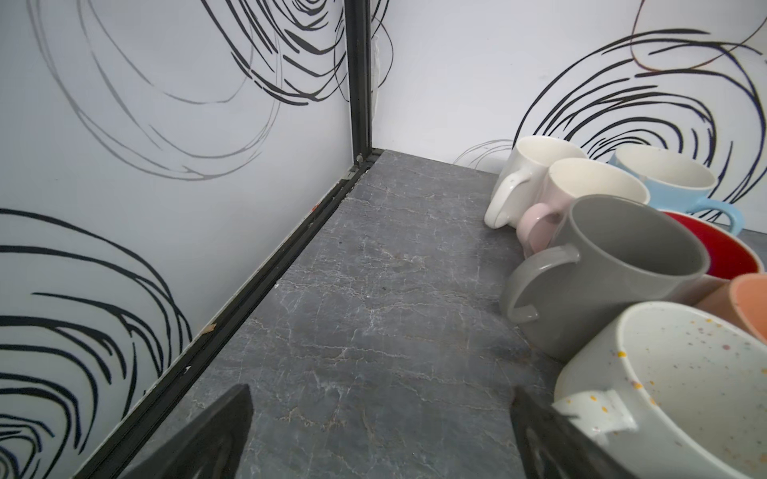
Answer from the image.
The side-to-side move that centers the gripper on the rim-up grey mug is 136mm right.
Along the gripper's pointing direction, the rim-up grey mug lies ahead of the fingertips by 111mm.
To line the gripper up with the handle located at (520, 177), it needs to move 161mm right.
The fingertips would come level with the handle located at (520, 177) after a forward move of 237mm.
